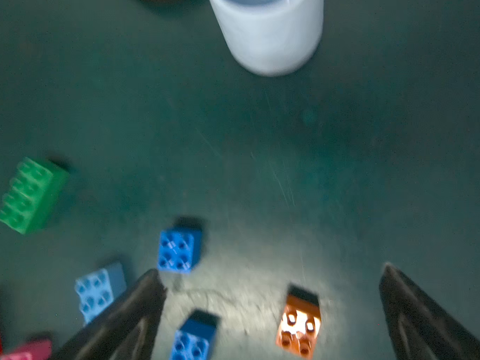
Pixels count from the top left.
Is the gap between the fingertips and the short square orange plastic brick at (x=302, y=320) smaller than 4 inches? Reply YES or NO. NO
So is the small blue brick at (x=101, y=286) left of the fingers, or right of them? left
Still short of the small blue brick at (x=101, y=286) after the jaws advance 2.2 inches straight ahead? Reply YES or NO. YES
How far above or below the gripper's pointing line does the small blue brick at (x=101, y=286) sit in the in-hand camera, in inches? Number only. Count up as positive. -4.9
